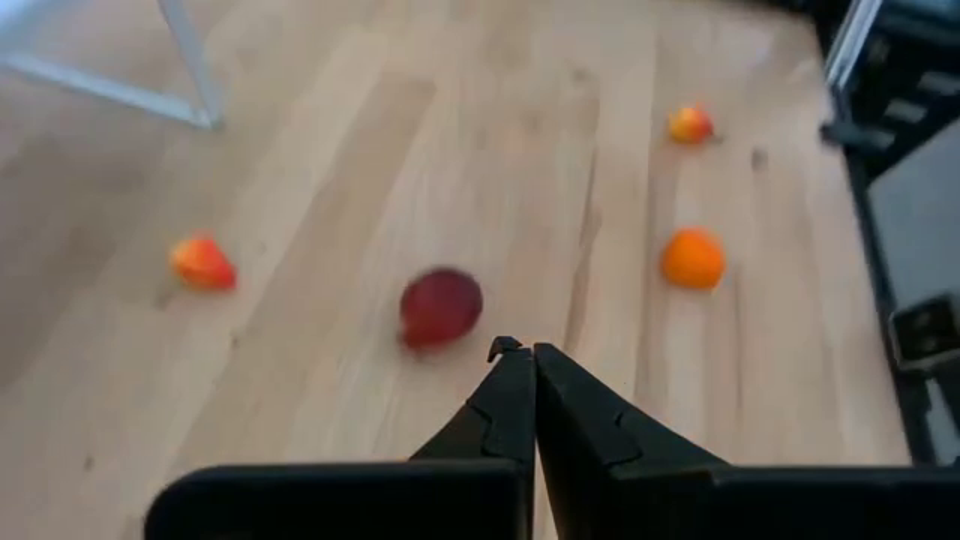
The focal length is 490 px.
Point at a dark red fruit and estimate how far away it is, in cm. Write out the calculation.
Location: (441, 302)
Opposite edges: (401, 309), (482, 309)
Apparent span = 482 - 401 = 81 px
Actual span ≈ 4.5 cm
Distance = focal length * actual span / apparent span = 490 * 4.5 / 81 = 27.2 cm
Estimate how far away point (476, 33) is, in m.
0.446
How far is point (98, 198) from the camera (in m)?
0.304
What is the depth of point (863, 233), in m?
0.399
